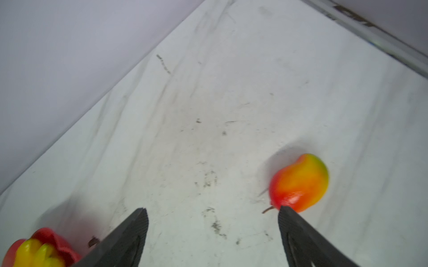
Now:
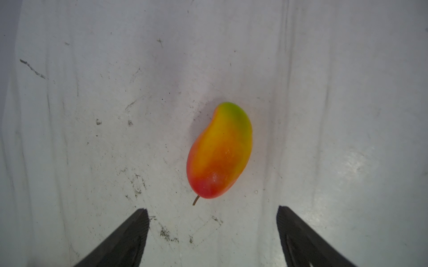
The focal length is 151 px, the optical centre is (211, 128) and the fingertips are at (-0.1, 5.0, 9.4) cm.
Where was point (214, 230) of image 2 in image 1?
[261, 242]
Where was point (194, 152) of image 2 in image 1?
[283, 175]
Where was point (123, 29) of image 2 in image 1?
[248, 74]
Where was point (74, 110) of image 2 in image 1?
[182, 104]
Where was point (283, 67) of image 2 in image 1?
[358, 152]
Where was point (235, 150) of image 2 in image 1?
[315, 187]
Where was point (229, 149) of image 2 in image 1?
[313, 184]
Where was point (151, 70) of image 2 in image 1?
[257, 108]
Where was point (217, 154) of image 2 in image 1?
[305, 183]
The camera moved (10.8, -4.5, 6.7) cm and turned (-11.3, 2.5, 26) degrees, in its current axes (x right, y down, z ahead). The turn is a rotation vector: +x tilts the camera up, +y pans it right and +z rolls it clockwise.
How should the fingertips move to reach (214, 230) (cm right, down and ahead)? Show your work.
Same point in image 1: (261, 242)
Lens distortion: small
Corrected for the turn = (261, 242) rotated by (11.3, -2.5, -26) degrees = (283, 173)
Shift in x = 283 − 214 = 69 px
Pixels from centre = 283 − 211 = 72 px
Depth = (focal length × move right − pixels from centre × move ahead) / shift = (151 × 10.8 − 72 × 6.7) / 69 = (1630.8 − 482.4) / 69 = 1148.4 / 69 = 16.6 cm
Right of the camera ≈ 0.3 cm
Down from the camera ≈ 10.6 cm
Offset = (right, down, depth) − fingertips = (0.3, 10.6, 16.6) − (-0.1, 5.0, 9.4) = (0.4, 5.6, 7.2) cm
Between the fingers? no
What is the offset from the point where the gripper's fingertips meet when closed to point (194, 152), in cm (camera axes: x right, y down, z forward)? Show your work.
Same point in image 1: (283, 175)
Lens distortion: small
Corrected for the turn = (283, 175) rotated by (11.3, -2.5, -26) degrees = (280, 111)
Shift in x = 280 − 194 = 86 px
Pixels from centre = 280 − 211 = 69 px
Depth = (focal length × move right − pixels from centre × move ahead) / shift = (151 × 10.8 − 69 × 6.7) / 86 = (1630.8 − 462.3) / 86 = 1168.5 / 86 = 13.6 cm
Right of the camera = (x − centre x) × depth / focal length = (194 − 211) × 13.6 / 151 = -1.5 cm
Down from the camera = (y − centre y) × depth / focal length = (152 − 128) × 13.6 / 151 = 2.2 cm
Offset = (right, down, depth) − fingertips = (-1.5, 2.2, 13.6) − (-0.1, 5.0, 9.4) = (-1.4, -2.8, 4.2) cm
Between the fingers? no
